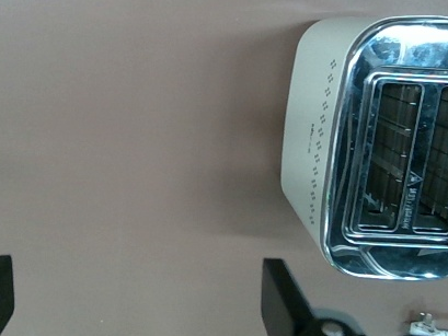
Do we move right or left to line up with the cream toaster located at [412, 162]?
right
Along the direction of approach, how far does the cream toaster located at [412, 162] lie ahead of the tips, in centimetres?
about 21.6 cm
